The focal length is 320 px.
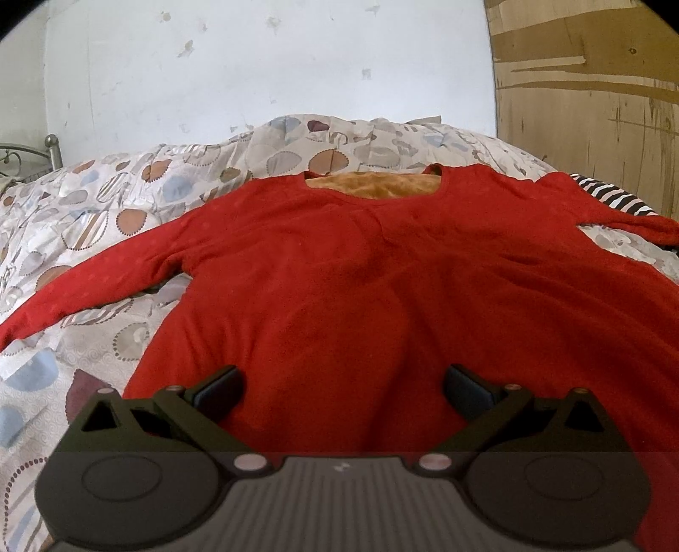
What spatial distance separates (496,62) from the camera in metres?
1.02

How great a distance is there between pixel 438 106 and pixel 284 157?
3.589 feet

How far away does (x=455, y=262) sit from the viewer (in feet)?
0.64

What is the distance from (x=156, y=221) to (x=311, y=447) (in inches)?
15.42

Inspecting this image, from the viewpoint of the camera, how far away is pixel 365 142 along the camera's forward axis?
1.574ft

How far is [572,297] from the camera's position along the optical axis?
0.470ft

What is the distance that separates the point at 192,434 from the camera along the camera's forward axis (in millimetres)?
68

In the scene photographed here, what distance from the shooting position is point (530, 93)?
34.81 inches

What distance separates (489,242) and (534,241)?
41 mm

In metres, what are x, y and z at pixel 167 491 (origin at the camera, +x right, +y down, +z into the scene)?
(-0.033, 0.037, 0.044)

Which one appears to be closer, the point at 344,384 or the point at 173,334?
the point at 344,384

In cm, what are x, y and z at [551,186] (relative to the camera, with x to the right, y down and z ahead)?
(27.6, -14.5, 33.4)

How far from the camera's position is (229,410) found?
11.6 centimetres

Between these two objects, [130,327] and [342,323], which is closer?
[342,323]

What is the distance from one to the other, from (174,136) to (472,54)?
4.701ft

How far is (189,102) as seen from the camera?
3.624 ft

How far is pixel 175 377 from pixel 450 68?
1532mm

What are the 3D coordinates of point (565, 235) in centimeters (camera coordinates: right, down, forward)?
(19.9, -5.4, 22.8)

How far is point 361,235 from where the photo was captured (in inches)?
9.00

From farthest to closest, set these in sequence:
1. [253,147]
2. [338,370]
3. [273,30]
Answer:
[273,30], [253,147], [338,370]

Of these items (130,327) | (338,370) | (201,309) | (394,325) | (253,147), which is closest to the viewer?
(338,370)

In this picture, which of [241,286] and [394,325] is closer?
[394,325]

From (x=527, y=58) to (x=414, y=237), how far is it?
1.25 metres
